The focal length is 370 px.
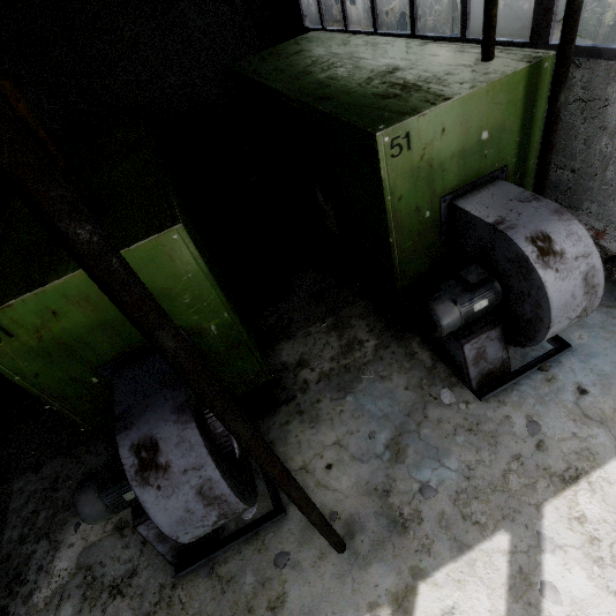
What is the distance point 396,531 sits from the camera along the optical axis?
3.77 meters

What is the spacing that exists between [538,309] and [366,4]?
16624 millimetres

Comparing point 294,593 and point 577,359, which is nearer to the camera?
point 294,593

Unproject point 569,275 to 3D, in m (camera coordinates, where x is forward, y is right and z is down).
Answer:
(3.47, 2.46, -0.31)

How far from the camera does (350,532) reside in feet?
12.7

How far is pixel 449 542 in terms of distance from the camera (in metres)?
3.58

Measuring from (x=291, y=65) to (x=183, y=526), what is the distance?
6714 millimetres

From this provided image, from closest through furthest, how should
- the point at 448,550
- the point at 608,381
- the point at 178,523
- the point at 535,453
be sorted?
the point at 178,523 → the point at 448,550 → the point at 535,453 → the point at 608,381

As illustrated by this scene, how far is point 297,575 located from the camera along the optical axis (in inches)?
147

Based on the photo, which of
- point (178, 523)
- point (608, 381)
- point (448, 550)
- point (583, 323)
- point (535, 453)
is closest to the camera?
point (178, 523)

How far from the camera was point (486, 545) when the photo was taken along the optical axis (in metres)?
3.49

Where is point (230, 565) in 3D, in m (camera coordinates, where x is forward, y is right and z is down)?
(3.95, -0.84, 2.77)

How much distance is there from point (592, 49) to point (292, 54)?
467cm

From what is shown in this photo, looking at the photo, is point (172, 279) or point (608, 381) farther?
point (608, 381)

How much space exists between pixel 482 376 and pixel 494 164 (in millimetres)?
2474

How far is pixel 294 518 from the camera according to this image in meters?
4.11

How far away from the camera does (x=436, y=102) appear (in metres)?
3.51

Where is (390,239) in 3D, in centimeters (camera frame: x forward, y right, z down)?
(418, 93, -77)

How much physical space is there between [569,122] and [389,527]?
541 centimetres

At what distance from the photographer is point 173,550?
4.01 metres

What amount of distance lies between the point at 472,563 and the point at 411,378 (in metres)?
2.09

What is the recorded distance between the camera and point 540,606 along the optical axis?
3.11 metres

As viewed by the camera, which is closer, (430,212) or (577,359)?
(430,212)
